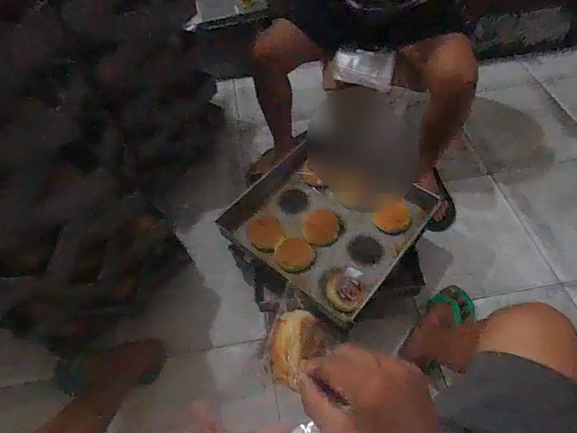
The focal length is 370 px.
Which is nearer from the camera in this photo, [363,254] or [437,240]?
[363,254]

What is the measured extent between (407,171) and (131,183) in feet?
2.507

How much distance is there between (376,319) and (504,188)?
660mm

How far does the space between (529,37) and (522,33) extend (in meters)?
0.033

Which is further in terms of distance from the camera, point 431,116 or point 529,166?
point 529,166

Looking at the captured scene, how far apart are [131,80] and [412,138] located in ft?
2.515

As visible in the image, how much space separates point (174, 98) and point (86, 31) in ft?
1.042

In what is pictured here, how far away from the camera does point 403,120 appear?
1.022 metres

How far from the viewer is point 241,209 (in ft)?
3.174

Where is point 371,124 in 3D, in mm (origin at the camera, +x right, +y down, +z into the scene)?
(240, -266, 1056)

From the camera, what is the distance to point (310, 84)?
1.069 m

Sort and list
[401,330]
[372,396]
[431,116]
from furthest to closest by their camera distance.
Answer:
[431,116] → [401,330] → [372,396]

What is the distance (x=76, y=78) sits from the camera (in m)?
0.749

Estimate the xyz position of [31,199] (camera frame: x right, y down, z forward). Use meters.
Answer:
(-0.501, -0.034, 0.714)

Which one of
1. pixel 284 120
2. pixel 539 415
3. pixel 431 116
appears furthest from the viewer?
pixel 284 120

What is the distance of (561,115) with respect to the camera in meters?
1.300

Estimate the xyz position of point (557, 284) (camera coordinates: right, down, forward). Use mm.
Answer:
(726, 184, 990)

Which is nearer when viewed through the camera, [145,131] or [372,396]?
[372,396]

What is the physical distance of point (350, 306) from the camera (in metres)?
0.797

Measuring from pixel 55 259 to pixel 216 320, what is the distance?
434 mm

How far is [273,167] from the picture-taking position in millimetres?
1013

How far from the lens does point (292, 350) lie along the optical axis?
0.381 meters

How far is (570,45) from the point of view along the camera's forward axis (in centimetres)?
154.9
